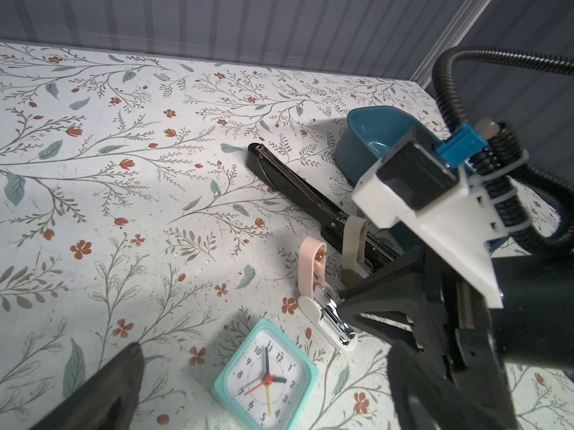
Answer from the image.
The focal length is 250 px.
### At what distance from the camera does the mint alarm clock appear? Report lengths in inches. Tell me briefly.
Looks like 7.1 in.

### For this image, determine the depth of the spot at column 513, row 98. Report lengths in inches. Tell me briefly.
That's 25.5 in.

### the spot at column 339, row 211 further than 7 in from cam
yes

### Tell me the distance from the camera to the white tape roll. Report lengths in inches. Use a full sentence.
I don't see any white tape roll in this image.

### Compare the depth of the long black stapler and the spot at column 351, row 223. Which is farther? Tell me briefly.
The more distant is the long black stapler.

